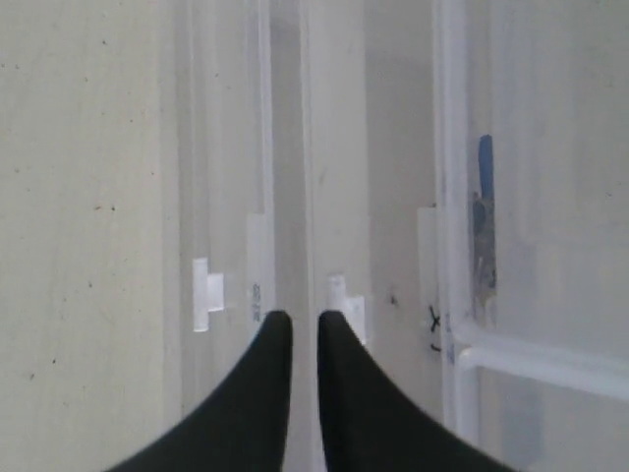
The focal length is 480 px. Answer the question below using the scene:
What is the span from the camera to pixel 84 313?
0.196m

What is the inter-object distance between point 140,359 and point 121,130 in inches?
3.87

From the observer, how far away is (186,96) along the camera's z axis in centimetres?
22.6

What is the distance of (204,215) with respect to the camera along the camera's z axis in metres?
0.229

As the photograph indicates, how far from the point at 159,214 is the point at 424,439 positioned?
174mm

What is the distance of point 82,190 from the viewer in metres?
0.196

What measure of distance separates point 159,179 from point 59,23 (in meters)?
0.072

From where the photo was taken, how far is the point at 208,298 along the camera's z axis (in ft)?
0.742

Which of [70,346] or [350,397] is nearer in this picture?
[350,397]

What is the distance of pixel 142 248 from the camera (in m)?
0.211

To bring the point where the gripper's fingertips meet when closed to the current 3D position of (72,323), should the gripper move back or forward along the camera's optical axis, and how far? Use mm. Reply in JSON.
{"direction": "forward", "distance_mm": 73}

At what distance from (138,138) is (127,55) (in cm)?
3.5

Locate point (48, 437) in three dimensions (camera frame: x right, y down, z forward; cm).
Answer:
(-10.1, 8.5, 18.6)

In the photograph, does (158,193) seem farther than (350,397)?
Yes

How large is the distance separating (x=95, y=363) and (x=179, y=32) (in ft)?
0.488

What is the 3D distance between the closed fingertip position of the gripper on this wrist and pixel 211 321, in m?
0.117

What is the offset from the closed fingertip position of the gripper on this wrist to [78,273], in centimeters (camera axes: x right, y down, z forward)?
(-9.3, -0.8, 7.4)

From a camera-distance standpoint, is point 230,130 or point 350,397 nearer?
point 350,397

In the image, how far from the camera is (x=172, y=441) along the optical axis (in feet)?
0.215

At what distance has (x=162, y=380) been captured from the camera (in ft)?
0.708

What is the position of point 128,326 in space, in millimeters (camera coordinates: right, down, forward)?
(-78, 48, 207)

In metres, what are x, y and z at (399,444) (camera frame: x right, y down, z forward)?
(0.012, 0.031, 0.065)

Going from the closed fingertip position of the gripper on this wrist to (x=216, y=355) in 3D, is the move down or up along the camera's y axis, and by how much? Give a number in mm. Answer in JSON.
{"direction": "down", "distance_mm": 34}

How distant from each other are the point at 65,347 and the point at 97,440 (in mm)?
41

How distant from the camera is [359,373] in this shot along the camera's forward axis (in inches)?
3.42
